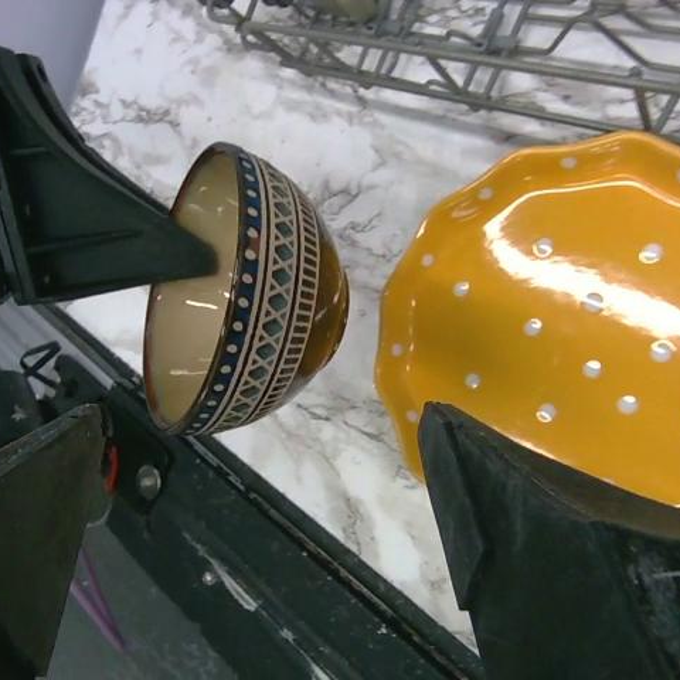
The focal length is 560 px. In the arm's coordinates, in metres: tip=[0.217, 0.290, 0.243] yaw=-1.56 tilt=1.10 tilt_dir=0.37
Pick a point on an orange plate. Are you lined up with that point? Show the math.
Orange plate: pixel (560, 298)
Spot straight below the gripper: (498, 409)
Error right in the picture ≈ 0.047 m
Error up in the picture ≈ 0.055 m
Picture right, in the arm's axes = (cos(yaw), sin(yaw)) = (cos(-1.56), sin(-1.56)) = (0.011, -1.000)
Picture up, in the arm's axes = (-sin(yaw), cos(yaw)) = (1.000, 0.011)
Move = error right * picture right + error up * picture up = 0.047 * (0.011, -1.000) + 0.055 * (1.000, 0.011) = (0.056, -0.046) m
Goal = tip + move = (0.217, 0.290) + (0.056, -0.046) = (0.273, 0.244) m
Distance to move = sqrt(0.056^2 + (-0.046)^2) = 0.072 m
Lined up (within 0.02 m)? 0.072 >= 0.02, so no
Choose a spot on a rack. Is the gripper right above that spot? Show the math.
Rack: pixel (595, 77)
Spot straight below the gripper: (498, 409)
Error right in the picture ≈ 0.071 m
Error up in the picture ≈ 0.161 m
Picture right, in the arm's axes = (cos(yaw), sin(yaw)) = (cos(-1.56), sin(-1.56)) = (0.011, -1.000)
Picture up, in the arm's axes = (-sin(yaw), cos(yaw)) = (1.000, 0.011)
Move = error right * picture right + error up * picture up = 0.071 * (0.011, -1.000) + 0.161 * (1.000, 0.011) = (0.162, -0.069) m
Goal = tip + move = (0.217, 0.290) + (0.162, -0.069) = (0.379, 0.221) m
Distance to move = sqrt(0.162^2 + (-0.069)^2) = 0.176 m
Lined up (within 0.02 m)? 0.176 >= 0.02, so no
